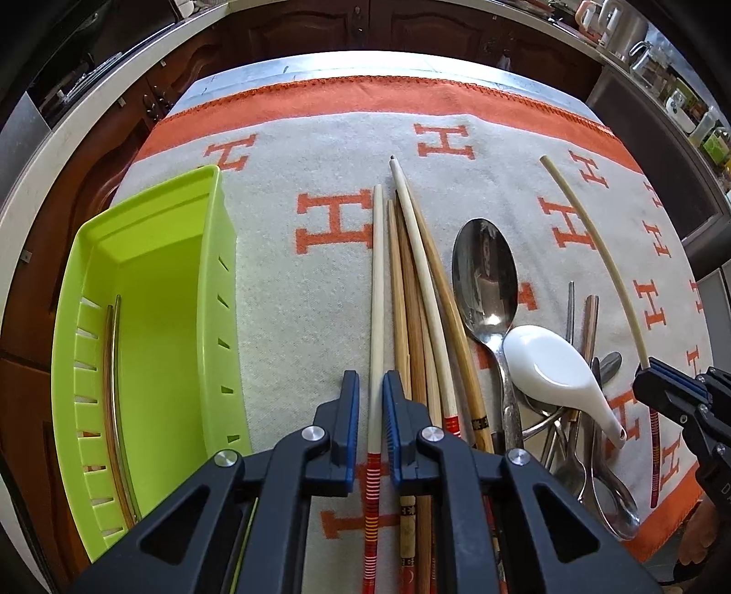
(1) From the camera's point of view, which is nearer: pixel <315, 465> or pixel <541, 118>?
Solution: pixel <315, 465>
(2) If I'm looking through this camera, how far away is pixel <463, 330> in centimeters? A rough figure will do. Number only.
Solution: 13
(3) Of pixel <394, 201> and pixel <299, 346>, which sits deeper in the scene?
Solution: pixel <394, 201>
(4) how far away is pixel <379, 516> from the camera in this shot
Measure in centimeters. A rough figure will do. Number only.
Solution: 11
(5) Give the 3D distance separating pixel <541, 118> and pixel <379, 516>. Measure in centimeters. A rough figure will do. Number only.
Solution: 39
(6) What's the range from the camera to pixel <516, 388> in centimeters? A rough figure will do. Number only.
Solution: 13
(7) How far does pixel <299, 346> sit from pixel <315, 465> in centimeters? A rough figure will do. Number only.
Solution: 7
